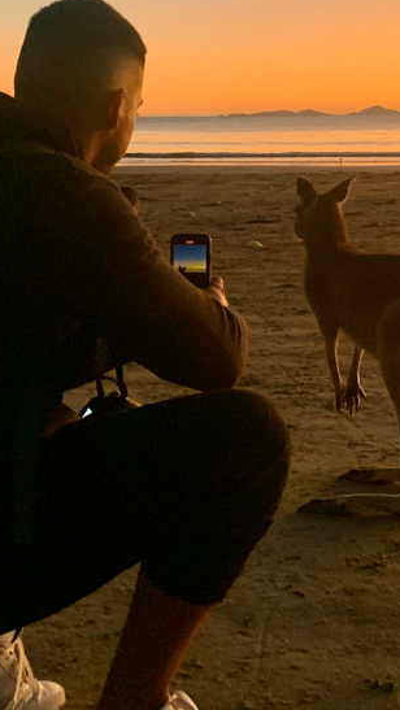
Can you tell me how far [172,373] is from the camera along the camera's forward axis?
1.66 m

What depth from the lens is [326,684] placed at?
6.97 feet

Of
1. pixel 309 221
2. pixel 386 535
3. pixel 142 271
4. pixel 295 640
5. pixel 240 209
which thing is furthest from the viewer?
pixel 240 209

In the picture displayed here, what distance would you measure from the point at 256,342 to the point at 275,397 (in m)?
1.05

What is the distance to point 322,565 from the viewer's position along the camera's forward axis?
271 cm

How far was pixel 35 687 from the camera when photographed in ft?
6.74

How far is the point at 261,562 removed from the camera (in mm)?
2756

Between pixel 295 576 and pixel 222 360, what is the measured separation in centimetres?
114

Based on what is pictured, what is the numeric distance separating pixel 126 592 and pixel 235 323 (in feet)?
3.82

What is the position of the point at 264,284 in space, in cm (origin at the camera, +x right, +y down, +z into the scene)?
(44, -48, 681)

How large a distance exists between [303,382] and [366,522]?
4.88 feet

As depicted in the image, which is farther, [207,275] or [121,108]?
[207,275]

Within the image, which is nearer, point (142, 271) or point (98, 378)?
point (142, 271)

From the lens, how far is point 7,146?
1.55 m

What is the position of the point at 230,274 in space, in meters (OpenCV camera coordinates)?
(0.22, -0.59, 7.23)

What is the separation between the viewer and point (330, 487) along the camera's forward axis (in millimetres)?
3284

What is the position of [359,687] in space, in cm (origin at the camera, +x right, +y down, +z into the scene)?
(34, 71, 211)

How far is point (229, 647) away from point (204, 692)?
20cm

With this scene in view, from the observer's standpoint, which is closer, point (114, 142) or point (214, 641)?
point (114, 142)

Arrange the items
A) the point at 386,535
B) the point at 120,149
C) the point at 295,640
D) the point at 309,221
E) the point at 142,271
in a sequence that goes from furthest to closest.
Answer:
the point at 309,221 > the point at 386,535 > the point at 295,640 > the point at 120,149 > the point at 142,271

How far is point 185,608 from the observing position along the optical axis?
1.74 metres

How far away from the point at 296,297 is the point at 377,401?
2.24 meters

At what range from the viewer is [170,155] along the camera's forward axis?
27.5 meters
